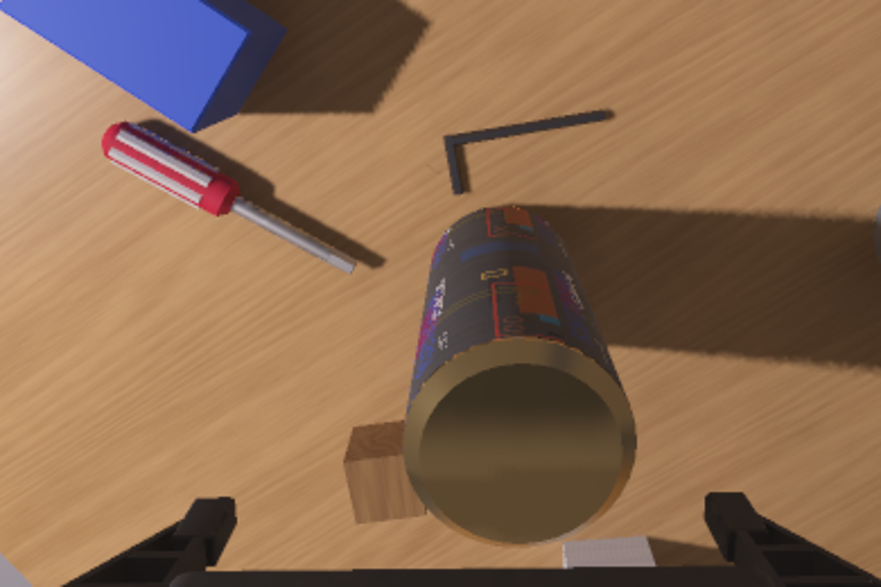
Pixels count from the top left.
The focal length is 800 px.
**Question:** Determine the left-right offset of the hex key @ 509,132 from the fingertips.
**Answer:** right: 1.4 cm

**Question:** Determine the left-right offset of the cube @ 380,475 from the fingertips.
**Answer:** left: 3.3 cm

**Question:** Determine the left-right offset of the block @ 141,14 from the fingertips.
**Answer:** left: 9.5 cm

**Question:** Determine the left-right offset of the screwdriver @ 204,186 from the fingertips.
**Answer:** left: 9.3 cm

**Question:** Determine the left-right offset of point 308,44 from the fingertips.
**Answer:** left: 5.6 cm

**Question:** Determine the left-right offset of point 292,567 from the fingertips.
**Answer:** left: 7.6 cm

